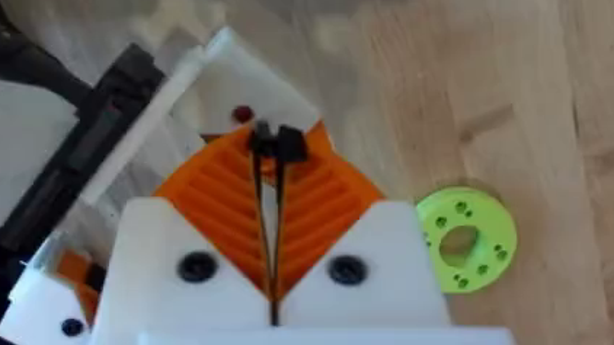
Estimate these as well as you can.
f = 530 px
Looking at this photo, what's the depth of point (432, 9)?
approximately 38.5 cm
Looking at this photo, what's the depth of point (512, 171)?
approximately 43.7 cm
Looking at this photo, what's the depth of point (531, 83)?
approximately 41.4 cm
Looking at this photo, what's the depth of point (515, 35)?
approximately 39.9 cm
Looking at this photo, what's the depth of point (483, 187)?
approximately 43.9 cm
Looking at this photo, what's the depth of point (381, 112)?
approximately 40.7 cm
